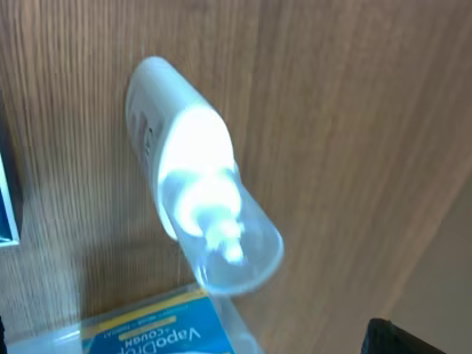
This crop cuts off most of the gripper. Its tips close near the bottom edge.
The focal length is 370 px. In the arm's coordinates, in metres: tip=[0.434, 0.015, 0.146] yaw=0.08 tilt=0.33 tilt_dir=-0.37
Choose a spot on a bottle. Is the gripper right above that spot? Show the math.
Bottle: at (214, 218)
Going straight down, the gripper lands at: (104, 118)
Offset right in the image ~ 0.021 m
Offset up in the image ~ 0.009 m (as if seen from straight overhead; perspective puts the point's pixel below the landing spot)
Image right, in the arm's axes = (cos(yaw), sin(yaw)) = (cos(0.08), sin(0.08)) = (0.997, 0.080)
Image up, in the arm's axes = (-sin(yaw), cos(yaw)) = (-0.080, 0.997)
Move = offset right * image right + offset up * image up = 0.021 * (0.997, 0.080) + 0.009 * (-0.080, 0.997) = (0.020, 0.011) m
Target = tip + move = (0.434, 0.015) + (0.020, 0.011) = (0.454, 0.026) m
Length of the move = sqrt(0.020**2 + 0.011**2) = 0.023 m
Lined up (within 0.02 m)? 0.023 >= 0.02, so no
